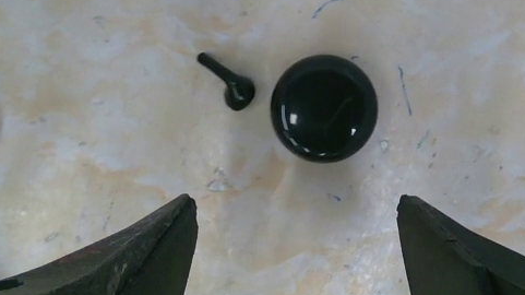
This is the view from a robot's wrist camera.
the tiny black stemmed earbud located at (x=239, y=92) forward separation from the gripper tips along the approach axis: 6.3 cm
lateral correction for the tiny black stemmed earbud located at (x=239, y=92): left
